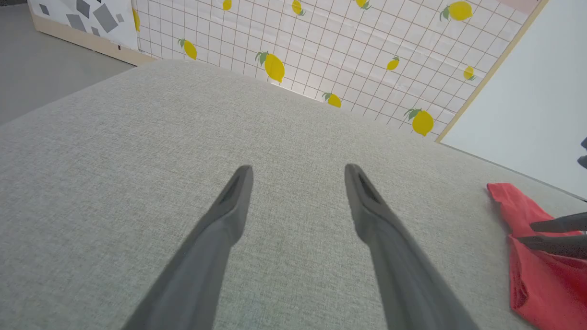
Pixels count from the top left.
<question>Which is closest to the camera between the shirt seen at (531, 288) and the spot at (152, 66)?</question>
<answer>The shirt seen at (531, 288)</answer>
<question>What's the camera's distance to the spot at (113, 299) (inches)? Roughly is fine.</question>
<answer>5 inches</answer>
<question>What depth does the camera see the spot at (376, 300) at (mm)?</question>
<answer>166 millimeters</answer>
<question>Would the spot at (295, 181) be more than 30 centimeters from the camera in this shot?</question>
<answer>No</answer>
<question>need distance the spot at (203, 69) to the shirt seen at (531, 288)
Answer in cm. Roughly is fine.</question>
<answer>46 centimeters</answer>
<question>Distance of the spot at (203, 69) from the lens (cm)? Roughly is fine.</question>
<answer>37 centimeters</answer>
